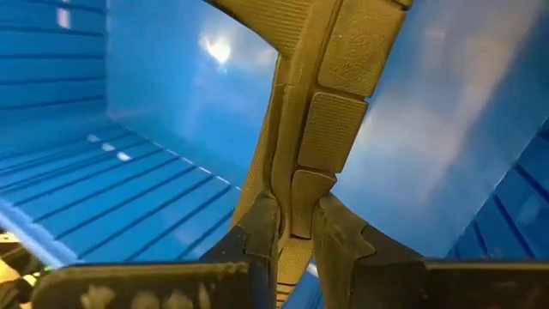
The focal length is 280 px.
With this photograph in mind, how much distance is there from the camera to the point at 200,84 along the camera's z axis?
14.11 inches

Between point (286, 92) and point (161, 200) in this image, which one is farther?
point (161, 200)

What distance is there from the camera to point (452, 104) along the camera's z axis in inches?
9.57

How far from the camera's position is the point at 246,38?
1.023ft

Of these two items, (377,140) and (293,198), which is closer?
(293,198)

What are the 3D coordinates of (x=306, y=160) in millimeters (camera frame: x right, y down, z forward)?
(11, 2, 91)

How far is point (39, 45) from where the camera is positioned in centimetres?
34.2

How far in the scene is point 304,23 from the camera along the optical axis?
7.6 cm

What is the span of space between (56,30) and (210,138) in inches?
9.26

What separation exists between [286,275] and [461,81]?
22.7cm

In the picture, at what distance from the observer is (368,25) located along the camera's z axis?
7.5 centimetres

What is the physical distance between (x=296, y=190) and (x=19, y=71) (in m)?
0.412

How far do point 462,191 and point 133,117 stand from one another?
44.1cm

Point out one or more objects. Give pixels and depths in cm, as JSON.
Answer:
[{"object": "black slide", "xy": [319, 103], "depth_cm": 8.4}]

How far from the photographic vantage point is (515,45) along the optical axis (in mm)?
214

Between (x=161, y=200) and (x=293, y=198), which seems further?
(x=161, y=200)

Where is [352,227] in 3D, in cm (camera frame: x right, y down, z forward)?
(2.1, 2.0, 7.3)

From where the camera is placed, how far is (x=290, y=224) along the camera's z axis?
10.1 cm
